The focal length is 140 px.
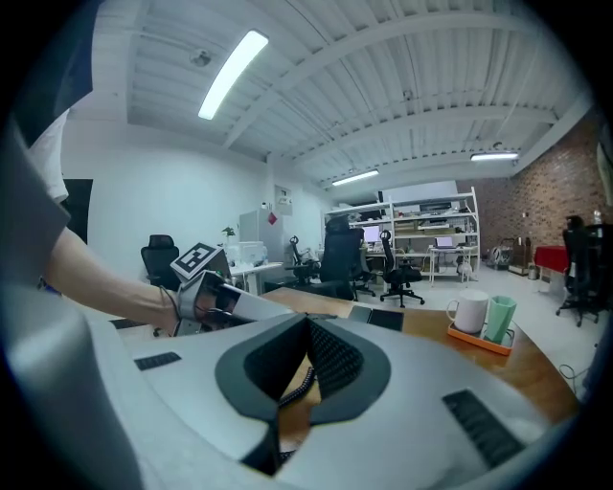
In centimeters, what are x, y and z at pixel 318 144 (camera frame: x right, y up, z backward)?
(19.3, 192.9, -255.3)

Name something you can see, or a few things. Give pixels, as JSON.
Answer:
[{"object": "curly cord", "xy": [303, 388]}]

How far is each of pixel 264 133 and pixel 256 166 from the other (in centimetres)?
67.1

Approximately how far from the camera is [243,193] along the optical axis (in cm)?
239.0

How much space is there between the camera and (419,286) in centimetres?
229.9

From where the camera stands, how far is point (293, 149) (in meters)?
2.670

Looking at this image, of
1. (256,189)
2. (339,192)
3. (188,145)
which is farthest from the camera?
(339,192)

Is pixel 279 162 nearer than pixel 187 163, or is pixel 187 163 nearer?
pixel 187 163

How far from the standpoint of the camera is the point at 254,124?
6.164 ft

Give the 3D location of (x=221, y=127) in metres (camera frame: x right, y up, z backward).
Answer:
(-1.410, 1.858, -1.772)

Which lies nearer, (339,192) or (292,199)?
(292,199)

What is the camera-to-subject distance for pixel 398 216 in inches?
119.32

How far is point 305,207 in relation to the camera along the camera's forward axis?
3.421 m

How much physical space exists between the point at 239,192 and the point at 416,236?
3.657 metres

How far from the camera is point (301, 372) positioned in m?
0.275

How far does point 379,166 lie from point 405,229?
1.750m

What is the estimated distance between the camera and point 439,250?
7.231ft

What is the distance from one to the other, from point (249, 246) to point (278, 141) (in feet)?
7.078
